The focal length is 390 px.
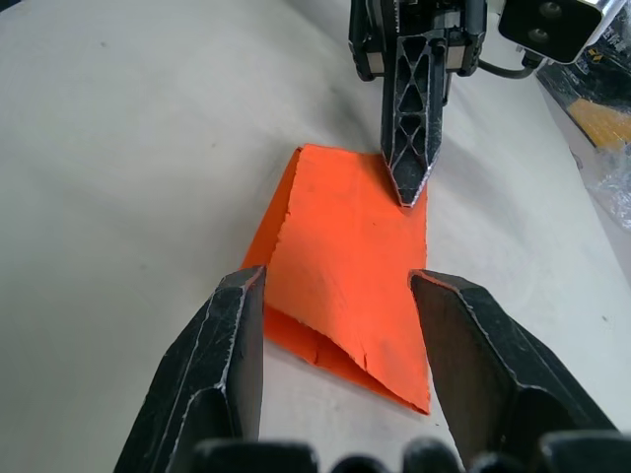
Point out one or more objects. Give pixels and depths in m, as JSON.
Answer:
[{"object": "paper", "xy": [341, 256], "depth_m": 0.131}]

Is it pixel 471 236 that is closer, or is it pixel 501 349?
pixel 501 349

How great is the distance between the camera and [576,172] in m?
0.361

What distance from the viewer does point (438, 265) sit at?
0.160 meters

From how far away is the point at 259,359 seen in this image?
0.262 feet

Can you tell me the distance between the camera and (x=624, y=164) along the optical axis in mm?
386

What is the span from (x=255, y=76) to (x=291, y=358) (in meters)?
0.123

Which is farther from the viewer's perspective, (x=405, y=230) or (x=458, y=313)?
(x=405, y=230)

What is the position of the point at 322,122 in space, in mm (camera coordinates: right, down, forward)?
(4, -52, 182)

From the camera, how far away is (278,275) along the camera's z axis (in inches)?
4.60

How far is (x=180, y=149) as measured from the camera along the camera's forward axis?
0.132 meters

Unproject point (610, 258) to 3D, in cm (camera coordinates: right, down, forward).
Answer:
(22.1, 1.9, 28.4)

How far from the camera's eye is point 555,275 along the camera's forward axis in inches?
8.78

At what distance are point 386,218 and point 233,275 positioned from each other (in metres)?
0.082

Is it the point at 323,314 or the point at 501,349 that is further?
the point at 323,314

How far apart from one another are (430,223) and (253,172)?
0.081 m

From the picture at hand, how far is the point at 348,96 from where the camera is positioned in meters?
0.208

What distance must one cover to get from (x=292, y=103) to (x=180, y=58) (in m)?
0.050
